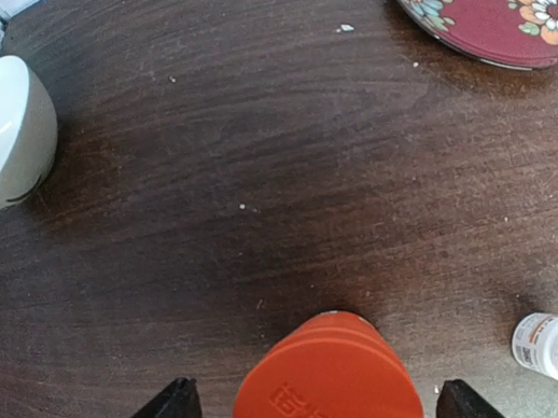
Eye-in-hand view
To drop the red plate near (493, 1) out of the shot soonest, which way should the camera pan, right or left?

Left

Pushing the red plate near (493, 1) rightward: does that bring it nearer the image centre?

No

